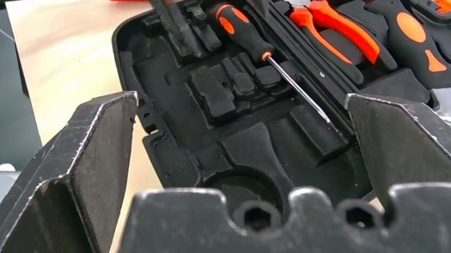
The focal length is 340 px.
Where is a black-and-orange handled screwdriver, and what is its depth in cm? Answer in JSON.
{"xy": [411, 45], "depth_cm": 27.9}
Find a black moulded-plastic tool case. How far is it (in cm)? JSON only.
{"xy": [227, 124], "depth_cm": 25.9}
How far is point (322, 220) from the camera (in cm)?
4.7
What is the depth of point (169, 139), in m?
0.24
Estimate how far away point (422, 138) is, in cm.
6.8
